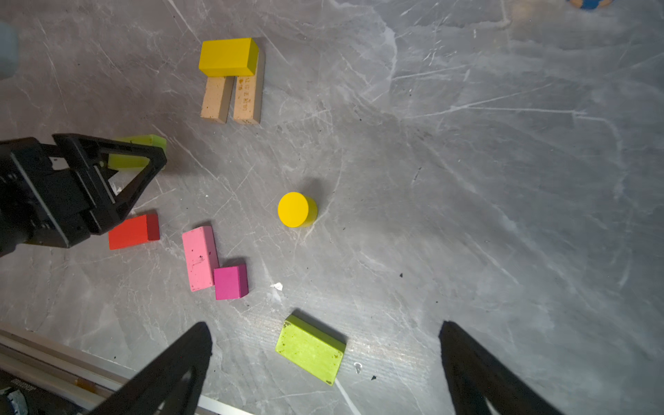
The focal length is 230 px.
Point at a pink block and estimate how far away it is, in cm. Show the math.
Position in the image: (201, 258)
Endpoints: (186, 260), (216, 255)
Size in pixels = sqrt((216 - 186)^2 + (260 - 255)^2) = 30 px
Physical size: about 3.2 cm
Distance from the camera = focal length * physical size / size in pixels = 230 * 3.2 / 30 = 24.5 cm
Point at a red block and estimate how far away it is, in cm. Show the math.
Position in the image: (137, 231)
Endpoints: (108, 237), (158, 225)
Size in pixels = sqrt((158 - 108)^2 + (237 - 225)^2) = 51 px
Physical size: about 6.4 cm
Distance from the camera = focal length * physical size / size in pixels = 230 * 6.4 / 51 = 28.9 cm
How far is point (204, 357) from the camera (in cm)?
9.1
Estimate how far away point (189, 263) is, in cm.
25.0
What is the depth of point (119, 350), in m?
0.28
